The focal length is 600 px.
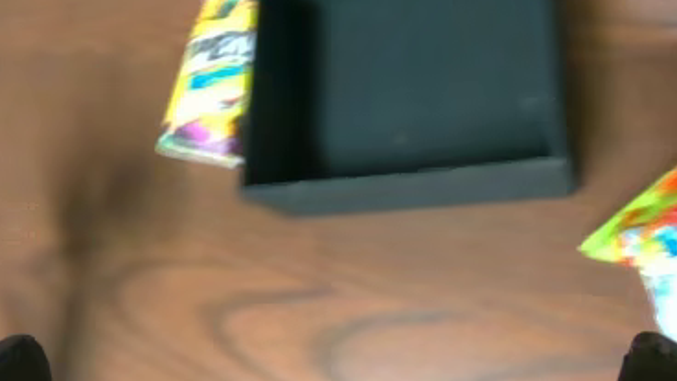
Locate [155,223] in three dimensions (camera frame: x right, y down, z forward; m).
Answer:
(-0.156, 0.028, 0.506)

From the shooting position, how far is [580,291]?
0.358 meters

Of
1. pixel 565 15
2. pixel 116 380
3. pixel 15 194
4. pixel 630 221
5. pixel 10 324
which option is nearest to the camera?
pixel 630 221

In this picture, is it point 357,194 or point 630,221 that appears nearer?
point 630,221

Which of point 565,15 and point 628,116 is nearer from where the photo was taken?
point 628,116

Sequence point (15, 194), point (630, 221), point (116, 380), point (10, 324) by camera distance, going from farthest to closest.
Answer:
point (15, 194) → point (10, 324) → point (116, 380) → point (630, 221)

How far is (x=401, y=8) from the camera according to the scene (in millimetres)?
453

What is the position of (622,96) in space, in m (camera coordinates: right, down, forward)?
(0.178, -0.059, 0.374)

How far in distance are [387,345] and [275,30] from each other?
234 millimetres

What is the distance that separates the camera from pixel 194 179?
50.1 centimetres

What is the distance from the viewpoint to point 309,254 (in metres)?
0.438

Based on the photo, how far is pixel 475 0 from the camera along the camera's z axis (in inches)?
16.88

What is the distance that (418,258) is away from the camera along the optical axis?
0.403 meters

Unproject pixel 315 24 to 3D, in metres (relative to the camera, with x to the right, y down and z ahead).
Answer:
(-0.019, -0.135, 0.479)

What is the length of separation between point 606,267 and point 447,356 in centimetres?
10.9

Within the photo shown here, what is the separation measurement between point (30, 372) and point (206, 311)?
0.382m

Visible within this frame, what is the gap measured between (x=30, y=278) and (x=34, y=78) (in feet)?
0.726

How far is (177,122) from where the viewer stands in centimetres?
48.1

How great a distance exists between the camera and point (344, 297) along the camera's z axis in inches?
16.50

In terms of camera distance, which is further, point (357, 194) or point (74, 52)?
point (74, 52)

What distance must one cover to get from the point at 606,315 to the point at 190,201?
32.0 centimetres

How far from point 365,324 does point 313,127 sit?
15.2 cm

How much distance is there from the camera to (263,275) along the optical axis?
17.69 inches
